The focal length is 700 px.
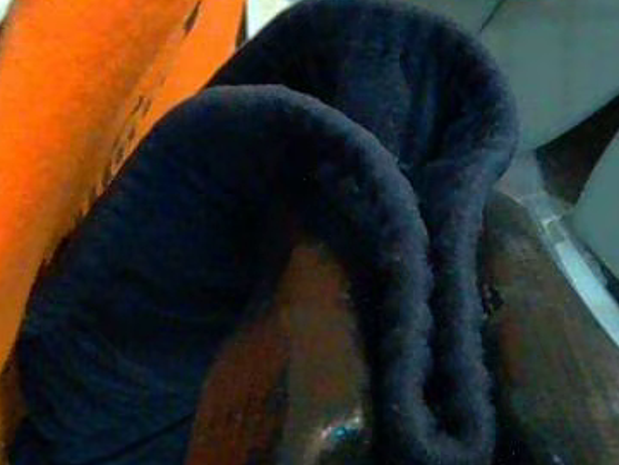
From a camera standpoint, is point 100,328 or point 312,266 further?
point 100,328

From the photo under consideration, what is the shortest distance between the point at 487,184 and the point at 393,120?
1.8 cm

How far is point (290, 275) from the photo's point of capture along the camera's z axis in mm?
67

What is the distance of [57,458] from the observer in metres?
0.13

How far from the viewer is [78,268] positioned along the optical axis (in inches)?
3.80

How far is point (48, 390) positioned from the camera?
11.4 centimetres

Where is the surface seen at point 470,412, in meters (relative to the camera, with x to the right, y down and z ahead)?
(0.013, 0.015, 0.058)

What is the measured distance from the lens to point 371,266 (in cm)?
6.4

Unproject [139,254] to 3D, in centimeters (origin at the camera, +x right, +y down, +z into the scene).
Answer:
(-2.3, 0.3, 9.5)

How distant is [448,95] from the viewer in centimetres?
8.4

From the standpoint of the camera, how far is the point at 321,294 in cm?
6.3

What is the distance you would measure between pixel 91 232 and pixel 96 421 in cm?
4.1

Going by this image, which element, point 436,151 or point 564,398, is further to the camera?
point 436,151

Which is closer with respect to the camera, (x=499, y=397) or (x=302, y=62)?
(x=499, y=397)

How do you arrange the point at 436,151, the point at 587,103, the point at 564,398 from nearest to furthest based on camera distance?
the point at 564,398, the point at 436,151, the point at 587,103

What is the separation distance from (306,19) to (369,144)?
0.095 feet

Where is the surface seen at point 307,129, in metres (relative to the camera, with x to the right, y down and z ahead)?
(0.000, -0.011, 0.072)

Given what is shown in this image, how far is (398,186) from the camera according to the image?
0.07 meters

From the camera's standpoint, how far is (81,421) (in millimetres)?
119

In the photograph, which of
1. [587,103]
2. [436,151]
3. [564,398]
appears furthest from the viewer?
[587,103]

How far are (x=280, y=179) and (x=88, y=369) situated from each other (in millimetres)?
50
